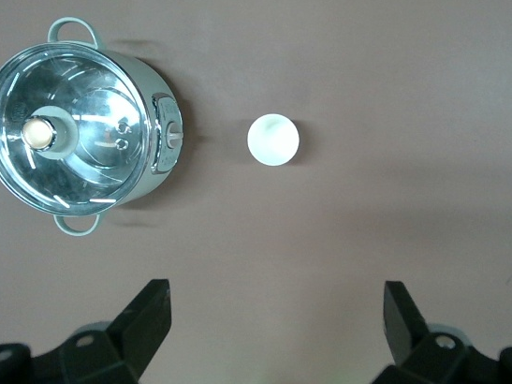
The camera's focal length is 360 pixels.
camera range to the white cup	55cm.
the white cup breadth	8cm.
